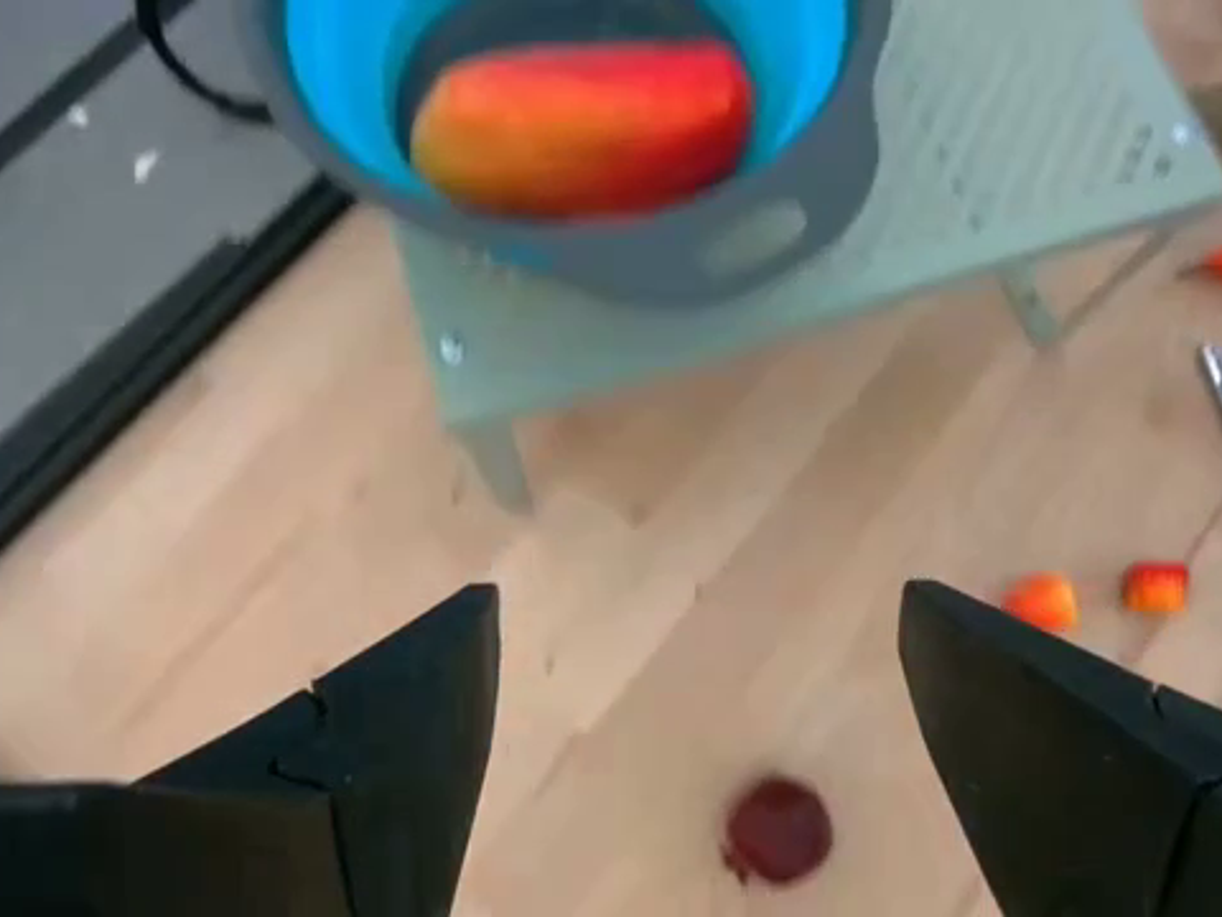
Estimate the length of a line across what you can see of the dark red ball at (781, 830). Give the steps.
Actual span ≈ 4.7 cm
Edges: (726, 830), (831, 830)
Apparent span = 831 − 726 = 105 px
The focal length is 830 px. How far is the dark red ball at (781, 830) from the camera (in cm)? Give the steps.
Distance = focal length × actual span / apparent span = 830 × 4.7 / 105 = 37.2 cm
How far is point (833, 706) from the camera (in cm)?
42.2
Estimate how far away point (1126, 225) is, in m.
0.327
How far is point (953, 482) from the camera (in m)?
0.453
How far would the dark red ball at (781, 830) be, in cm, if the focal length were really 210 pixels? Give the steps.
Distance = focal length × actual span / apparent span = 210 × 4.7 / 105 = 9.4 cm
